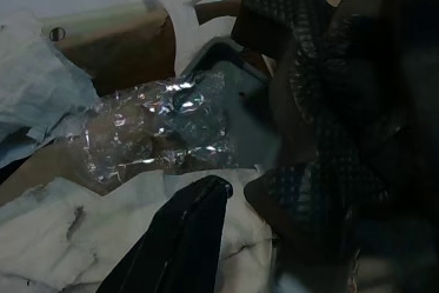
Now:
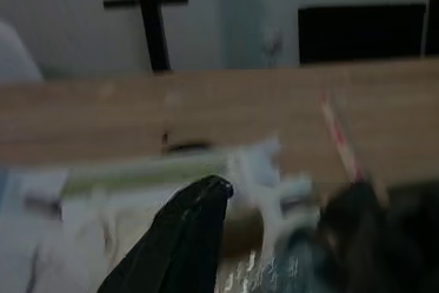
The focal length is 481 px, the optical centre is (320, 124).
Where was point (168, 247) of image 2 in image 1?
on the gripper
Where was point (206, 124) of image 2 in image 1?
out of view
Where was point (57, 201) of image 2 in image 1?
out of view
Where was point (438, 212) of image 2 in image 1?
[401, 17]
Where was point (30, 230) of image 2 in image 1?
out of view
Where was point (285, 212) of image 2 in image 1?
[202, 14]
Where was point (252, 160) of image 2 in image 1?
out of view
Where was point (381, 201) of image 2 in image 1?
out of view
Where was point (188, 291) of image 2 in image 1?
on the gripper
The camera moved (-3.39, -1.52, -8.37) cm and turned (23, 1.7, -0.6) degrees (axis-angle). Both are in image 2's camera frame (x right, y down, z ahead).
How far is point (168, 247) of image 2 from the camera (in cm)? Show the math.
In image 1: it moves with the camera, so can't triangulate
Depth by eye ≈ 7.7 cm
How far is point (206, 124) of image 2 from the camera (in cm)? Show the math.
In image 1: out of view, so can't triangulate
Depth by eye ≈ 49.9 cm
